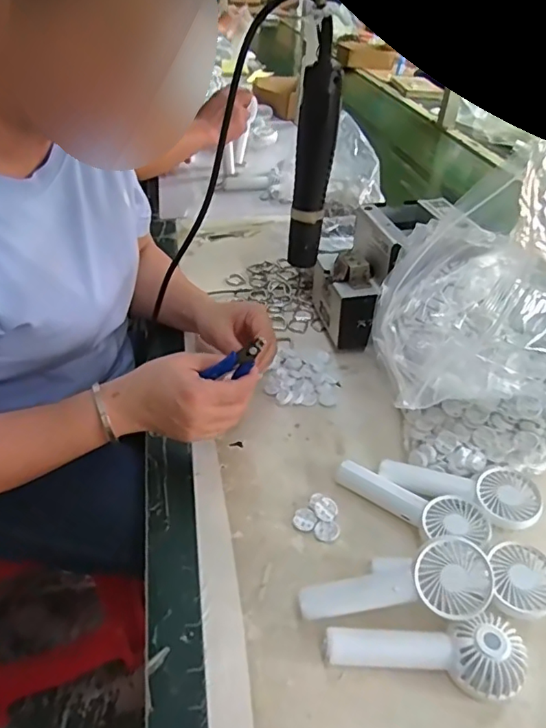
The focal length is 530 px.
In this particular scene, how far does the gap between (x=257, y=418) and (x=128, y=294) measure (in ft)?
0.698

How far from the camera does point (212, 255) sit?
0.887 m

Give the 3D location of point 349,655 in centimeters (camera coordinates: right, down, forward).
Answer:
(5.5, 21.1, 38.8)

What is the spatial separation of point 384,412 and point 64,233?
1.272 ft

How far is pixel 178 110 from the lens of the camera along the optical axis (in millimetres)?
528

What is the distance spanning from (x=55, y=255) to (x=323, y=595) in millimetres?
398

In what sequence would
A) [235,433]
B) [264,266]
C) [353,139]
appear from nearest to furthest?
[235,433] < [264,266] < [353,139]

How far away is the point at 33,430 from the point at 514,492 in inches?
17.34

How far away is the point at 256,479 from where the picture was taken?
1.735 feet

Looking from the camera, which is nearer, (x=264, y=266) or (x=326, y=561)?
(x=326, y=561)

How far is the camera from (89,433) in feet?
1.658

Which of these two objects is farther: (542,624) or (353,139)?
(353,139)

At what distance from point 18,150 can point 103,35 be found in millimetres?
132

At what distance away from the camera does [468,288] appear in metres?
0.538

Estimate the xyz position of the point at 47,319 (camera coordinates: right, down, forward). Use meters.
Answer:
(-0.215, -0.042, 0.510)

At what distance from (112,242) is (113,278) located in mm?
41

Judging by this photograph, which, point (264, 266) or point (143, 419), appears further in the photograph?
point (264, 266)

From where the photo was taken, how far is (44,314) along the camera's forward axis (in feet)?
1.656

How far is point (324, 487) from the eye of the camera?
52.1 cm

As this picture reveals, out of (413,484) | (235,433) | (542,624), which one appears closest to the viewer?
(542,624)

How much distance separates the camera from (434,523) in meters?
0.464

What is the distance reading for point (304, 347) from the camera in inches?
27.23

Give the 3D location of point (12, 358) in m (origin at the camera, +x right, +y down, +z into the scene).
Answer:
(-0.256, -0.006, 0.524)
